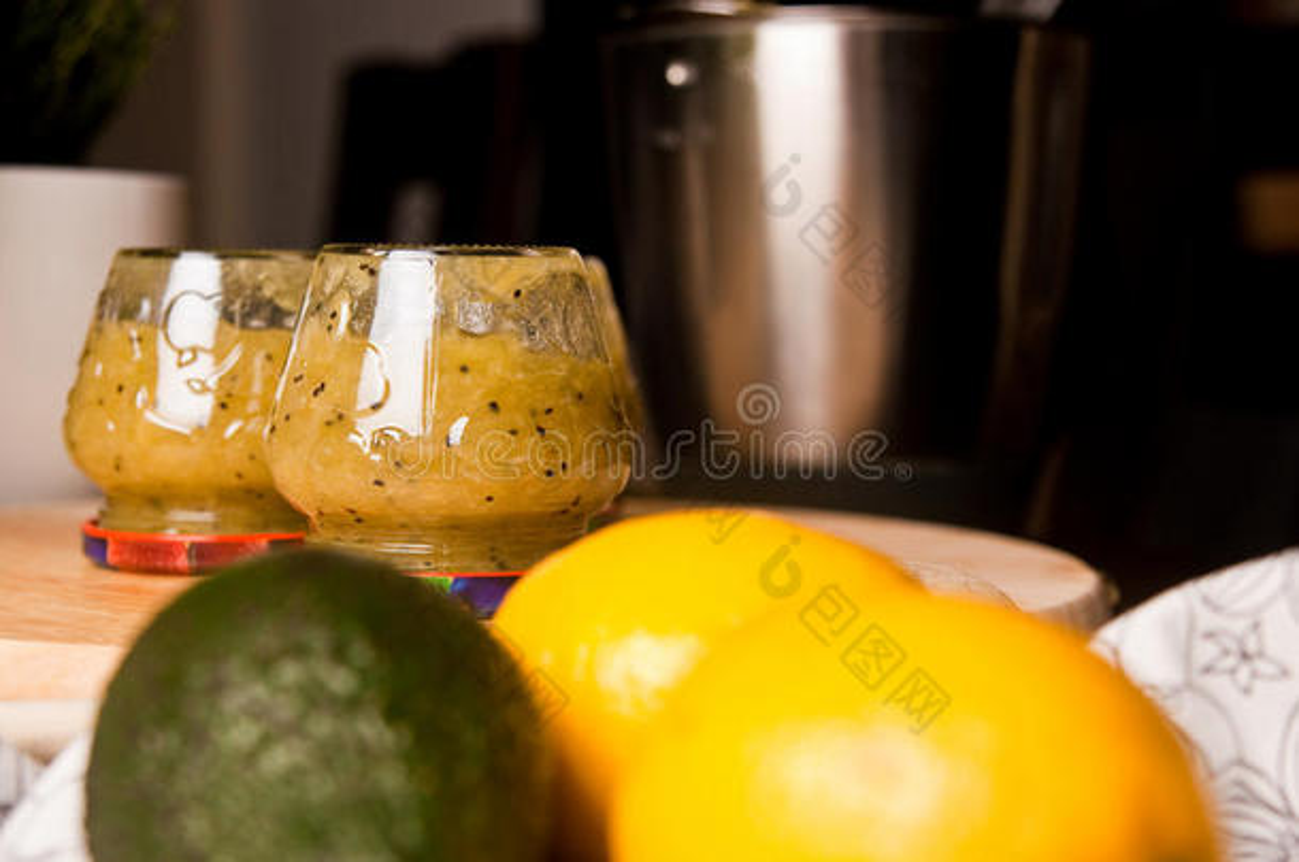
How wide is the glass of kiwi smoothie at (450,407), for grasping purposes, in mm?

About 80 mm.

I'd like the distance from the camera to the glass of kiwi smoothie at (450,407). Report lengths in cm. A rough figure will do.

55 cm or so.

